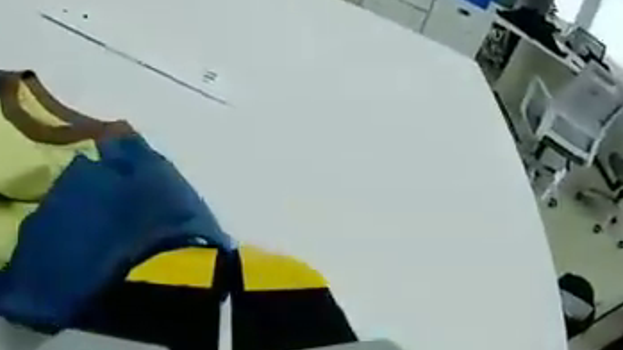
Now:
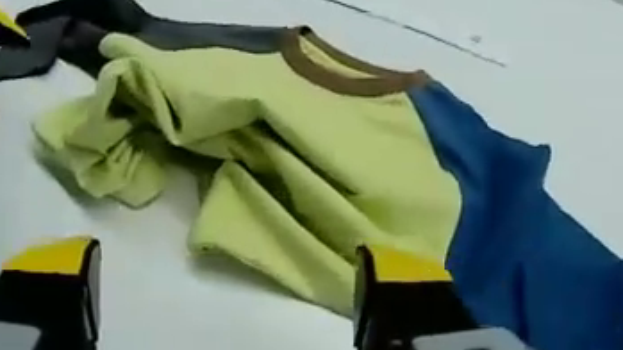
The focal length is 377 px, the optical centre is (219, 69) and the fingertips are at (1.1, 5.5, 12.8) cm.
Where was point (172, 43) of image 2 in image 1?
out of view
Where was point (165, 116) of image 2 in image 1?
out of view
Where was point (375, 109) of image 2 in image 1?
[61, 156]
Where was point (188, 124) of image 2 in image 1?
out of view
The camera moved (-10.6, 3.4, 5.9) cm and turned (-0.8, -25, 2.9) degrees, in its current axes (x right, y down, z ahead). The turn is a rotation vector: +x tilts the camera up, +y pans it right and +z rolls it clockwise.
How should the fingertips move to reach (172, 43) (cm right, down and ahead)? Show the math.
Match in image 1: out of view, so can't triangulate
Depth ≈ 35.1 cm
Right of the camera = (x − centre x) × depth / focal length = (172 − 219) × 35.1 / 377 = -4.4 cm
Down from the camera = (y − centre y) × depth / focal length = (43 − 69) × 35.1 / 377 = -2.4 cm
Offset = (right, down, depth) − fingertips = (-4.4, -2.4, 35.1) − (1.1, 5.5, 12.8) = (-5.5, -7.9, 22.3) cm
Between the fingers? no
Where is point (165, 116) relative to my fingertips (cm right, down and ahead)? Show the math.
Match in image 1: out of view, so can't triangulate
Depth ≈ 19.7 cm
Right of the camera = (x − centre x) × depth / focal length = (165 − 219) × 19.7 / 377 = -2.8 cm
Down from the camera = (y − centre y) × depth / focal length = (116 − 69) × 19.7 / 377 = 2.5 cm
Offset = (right, down, depth) − fingertips = (-2.8, 2.5, 19.7) − (1.1, 5.5, 12.8) = (-3.9, -3.0, 6.9) cm
Between the fingers? no
